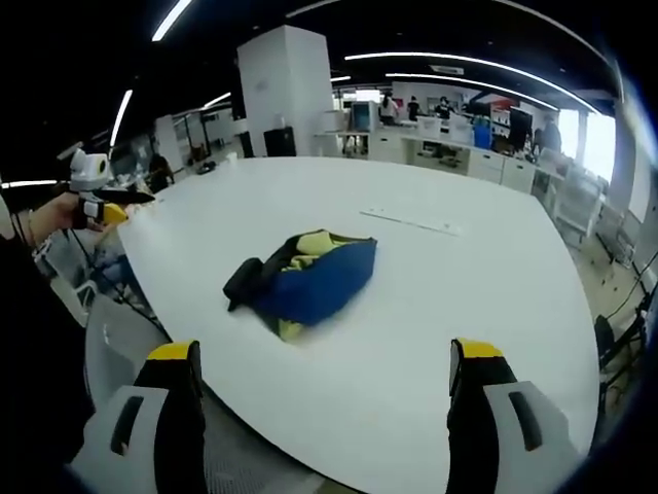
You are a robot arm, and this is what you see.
Okay, the white round-edged table seen at 411,310 versus the spot at 332,375: which one's closer to the camera?
Answer:
spot at 332,375
